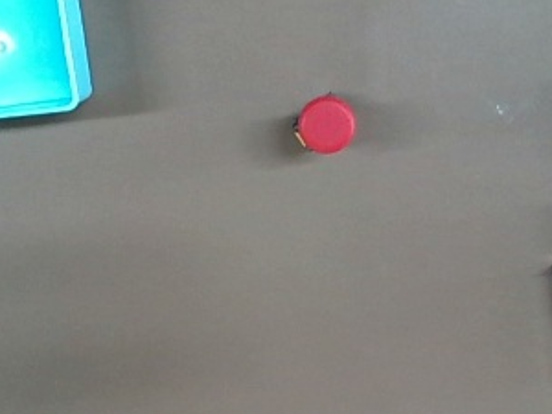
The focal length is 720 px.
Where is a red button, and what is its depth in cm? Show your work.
Position in the image: (324, 127)
Opposite edges: (306, 105), (347, 145)
Span in the image = sqrt((347 - 306)^2 + (145 - 105)^2) = 57 px
Actual span: about 3.9 cm
Distance from the camera = focal length * actual span / span in the image = 720 * 3.9 / 57 = 49.3 cm
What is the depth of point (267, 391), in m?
0.607
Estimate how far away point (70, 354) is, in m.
0.600
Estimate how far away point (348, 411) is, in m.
0.611
